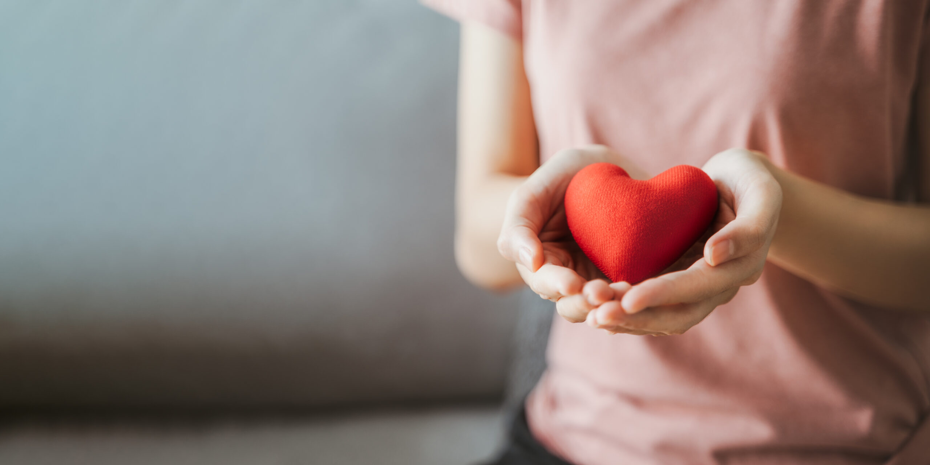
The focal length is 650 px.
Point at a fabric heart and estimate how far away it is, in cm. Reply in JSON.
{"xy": [638, 217], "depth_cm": 40.8}
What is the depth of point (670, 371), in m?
0.538
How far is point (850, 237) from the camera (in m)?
0.476
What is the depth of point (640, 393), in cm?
54.8
